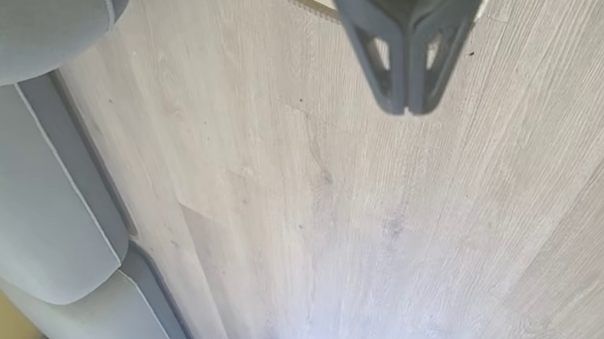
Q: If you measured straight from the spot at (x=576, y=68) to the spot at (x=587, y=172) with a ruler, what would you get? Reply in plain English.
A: My estimate is 18 centimetres.
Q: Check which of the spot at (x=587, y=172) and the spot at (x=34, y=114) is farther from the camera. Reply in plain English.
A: the spot at (x=34, y=114)
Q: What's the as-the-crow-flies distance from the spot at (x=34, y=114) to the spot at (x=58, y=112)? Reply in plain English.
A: Roughly 8 centimetres.
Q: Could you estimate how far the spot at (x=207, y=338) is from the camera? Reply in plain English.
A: It's about 259 centimetres away.
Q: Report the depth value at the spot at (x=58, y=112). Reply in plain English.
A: It's about 139 centimetres away.
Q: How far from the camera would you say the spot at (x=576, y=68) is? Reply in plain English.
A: 55 centimetres or so.
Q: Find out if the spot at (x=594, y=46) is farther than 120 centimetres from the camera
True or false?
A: false
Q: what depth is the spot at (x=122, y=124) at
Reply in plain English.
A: Looks like 136 centimetres.
